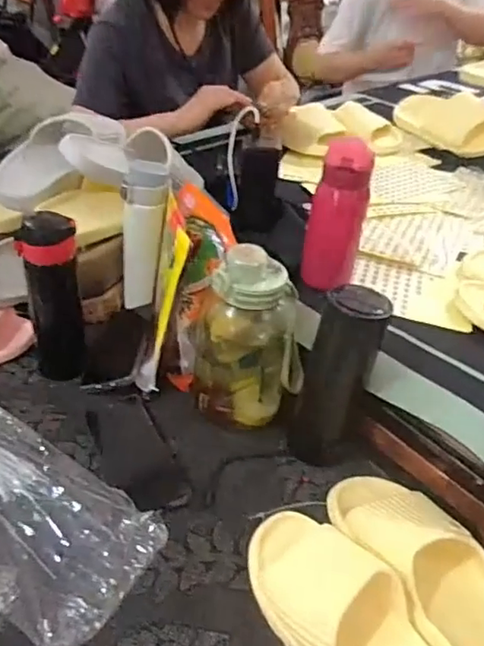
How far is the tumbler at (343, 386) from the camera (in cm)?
61.1
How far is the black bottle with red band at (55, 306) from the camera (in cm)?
70.6
